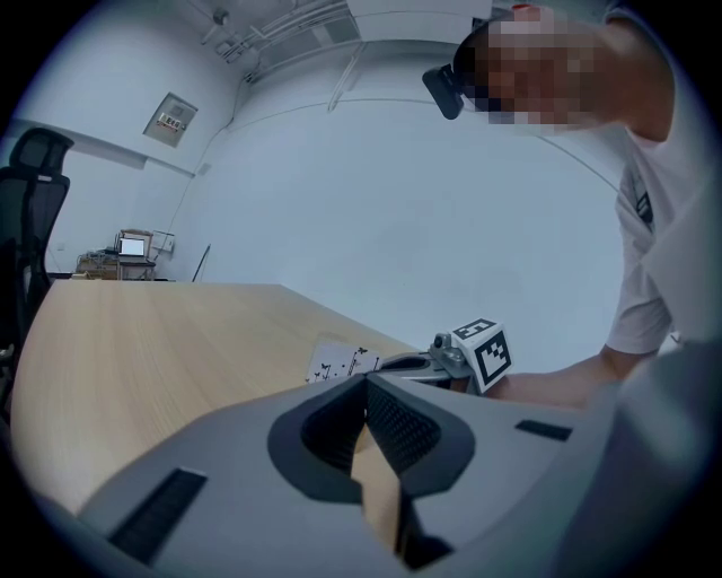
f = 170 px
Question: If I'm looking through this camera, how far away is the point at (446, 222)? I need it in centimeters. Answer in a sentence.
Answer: I'd say 68 cm.

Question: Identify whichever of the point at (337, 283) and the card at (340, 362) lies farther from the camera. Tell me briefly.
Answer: Farther: the point at (337, 283)

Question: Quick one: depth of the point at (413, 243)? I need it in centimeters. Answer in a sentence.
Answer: I'd say 72 cm.

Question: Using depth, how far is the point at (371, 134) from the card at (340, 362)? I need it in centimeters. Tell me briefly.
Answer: approx 109 cm

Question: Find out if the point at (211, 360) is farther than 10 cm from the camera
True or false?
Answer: true

